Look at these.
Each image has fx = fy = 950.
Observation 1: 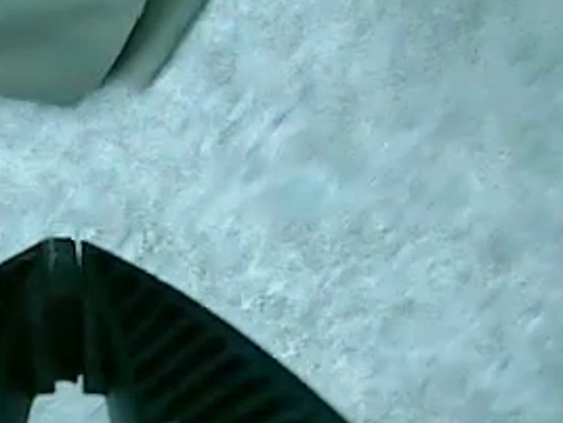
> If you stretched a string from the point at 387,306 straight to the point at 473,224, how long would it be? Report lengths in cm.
3.0 centimeters.
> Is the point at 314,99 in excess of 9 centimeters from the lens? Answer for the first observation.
Yes.
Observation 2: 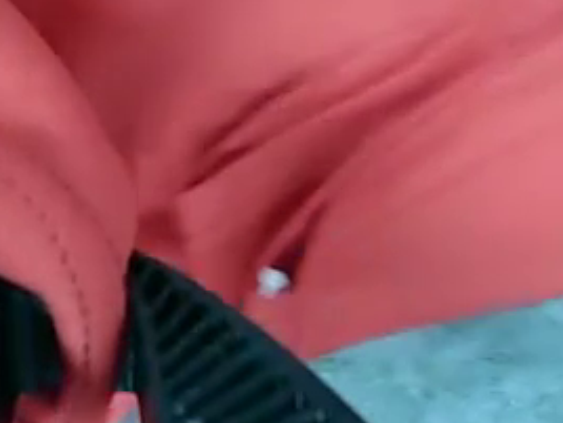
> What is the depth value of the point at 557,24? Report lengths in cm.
22.9 centimeters.
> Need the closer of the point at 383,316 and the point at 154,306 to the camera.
The point at 154,306.
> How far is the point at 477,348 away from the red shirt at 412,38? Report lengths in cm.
8.6 centimeters.
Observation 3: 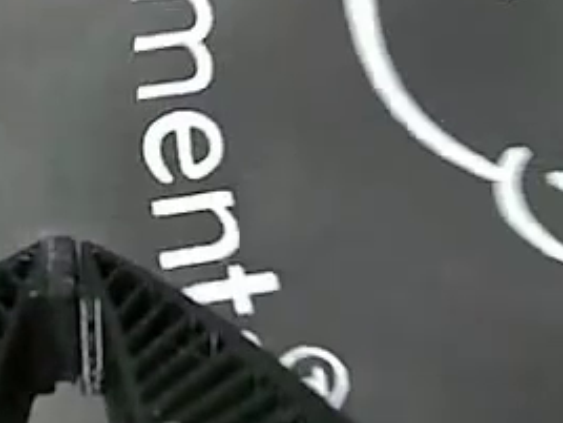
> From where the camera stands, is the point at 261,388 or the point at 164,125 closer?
The point at 261,388.
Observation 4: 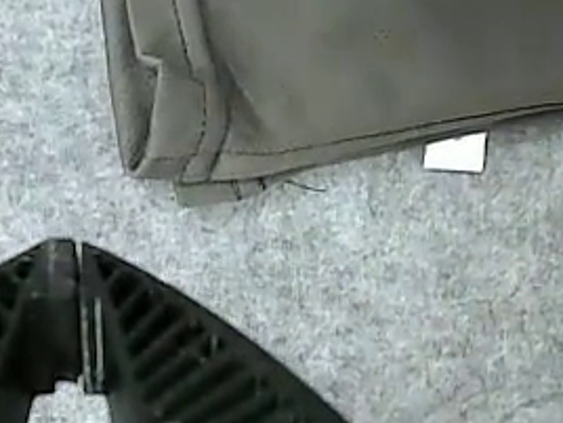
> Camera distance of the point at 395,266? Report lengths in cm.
23.6 centimeters.
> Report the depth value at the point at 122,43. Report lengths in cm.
21.6 centimeters.
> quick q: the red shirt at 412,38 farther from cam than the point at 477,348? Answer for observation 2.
No.
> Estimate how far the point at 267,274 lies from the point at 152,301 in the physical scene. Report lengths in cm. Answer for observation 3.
4.0 centimeters.
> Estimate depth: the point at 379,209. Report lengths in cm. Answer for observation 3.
16.0 centimeters.
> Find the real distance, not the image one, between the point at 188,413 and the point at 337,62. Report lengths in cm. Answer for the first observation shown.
14.0 centimeters.
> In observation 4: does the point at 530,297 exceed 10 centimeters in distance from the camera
Yes.
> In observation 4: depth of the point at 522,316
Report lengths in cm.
24.3 centimeters.
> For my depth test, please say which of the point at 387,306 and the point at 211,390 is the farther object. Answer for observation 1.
The point at 387,306.
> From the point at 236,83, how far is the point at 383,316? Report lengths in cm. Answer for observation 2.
6.5 centimeters.
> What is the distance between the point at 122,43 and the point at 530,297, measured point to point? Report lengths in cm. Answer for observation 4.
11.3 centimeters.
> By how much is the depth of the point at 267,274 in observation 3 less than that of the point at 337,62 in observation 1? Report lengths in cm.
6.9 centimeters.
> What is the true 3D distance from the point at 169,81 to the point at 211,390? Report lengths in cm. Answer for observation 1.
13.0 centimeters.
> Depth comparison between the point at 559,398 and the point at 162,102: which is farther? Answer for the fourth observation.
The point at 559,398.
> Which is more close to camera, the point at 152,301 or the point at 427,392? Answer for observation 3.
The point at 152,301.
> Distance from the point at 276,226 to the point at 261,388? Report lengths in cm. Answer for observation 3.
5.6 centimeters.
